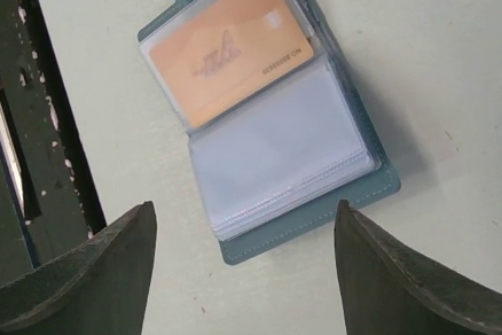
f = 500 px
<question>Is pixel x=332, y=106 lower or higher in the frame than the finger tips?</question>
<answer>Higher</answer>
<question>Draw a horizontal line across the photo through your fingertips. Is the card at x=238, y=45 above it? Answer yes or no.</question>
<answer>Yes</answer>
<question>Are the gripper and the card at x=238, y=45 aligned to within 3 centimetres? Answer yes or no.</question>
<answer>No</answer>
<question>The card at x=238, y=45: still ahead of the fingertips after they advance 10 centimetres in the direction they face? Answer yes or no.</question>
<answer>Yes</answer>
